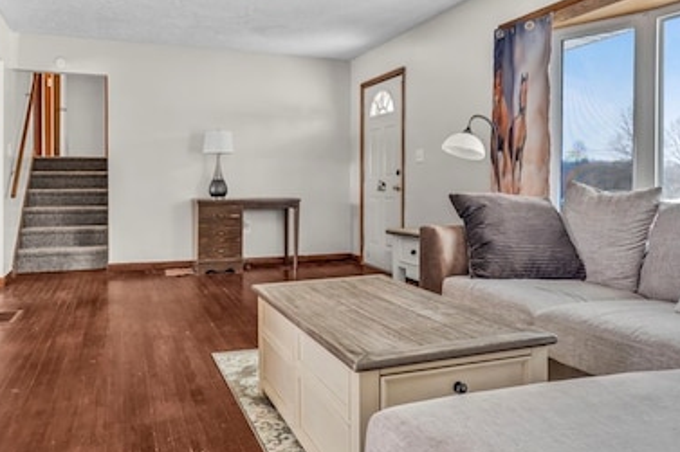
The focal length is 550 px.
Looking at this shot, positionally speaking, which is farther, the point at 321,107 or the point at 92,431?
the point at 321,107

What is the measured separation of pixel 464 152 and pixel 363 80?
304cm

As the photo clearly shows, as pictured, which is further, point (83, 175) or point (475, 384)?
point (83, 175)

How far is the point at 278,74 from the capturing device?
636cm

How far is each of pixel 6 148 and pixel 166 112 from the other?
164 cm

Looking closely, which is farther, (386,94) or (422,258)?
(386,94)

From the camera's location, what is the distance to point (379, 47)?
5912 mm

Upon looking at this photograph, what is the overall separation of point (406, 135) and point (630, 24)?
90.8 inches

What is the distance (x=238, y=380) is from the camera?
267cm

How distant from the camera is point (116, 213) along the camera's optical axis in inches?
228

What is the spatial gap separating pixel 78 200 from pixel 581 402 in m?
6.14

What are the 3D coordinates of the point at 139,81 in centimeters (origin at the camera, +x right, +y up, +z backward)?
(-217, 157, -580)

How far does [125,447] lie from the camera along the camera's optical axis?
78.9 inches

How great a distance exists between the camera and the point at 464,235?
3118 millimetres

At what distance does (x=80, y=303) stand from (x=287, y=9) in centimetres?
298

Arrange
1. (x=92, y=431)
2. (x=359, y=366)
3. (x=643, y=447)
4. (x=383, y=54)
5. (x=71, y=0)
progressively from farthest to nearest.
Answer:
1. (x=383, y=54)
2. (x=71, y=0)
3. (x=92, y=431)
4. (x=359, y=366)
5. (x=643, y=447)

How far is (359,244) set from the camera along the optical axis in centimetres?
657

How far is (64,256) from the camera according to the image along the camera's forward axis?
5.76 m

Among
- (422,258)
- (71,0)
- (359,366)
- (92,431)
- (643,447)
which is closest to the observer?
(643,447)

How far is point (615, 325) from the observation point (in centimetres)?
200

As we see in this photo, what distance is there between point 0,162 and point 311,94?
336 centimetres

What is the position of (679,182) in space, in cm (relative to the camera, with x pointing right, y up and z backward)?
(197, 26, -323)

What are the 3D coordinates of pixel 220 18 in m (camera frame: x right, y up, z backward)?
(-1.09, 1.90, -4.88)
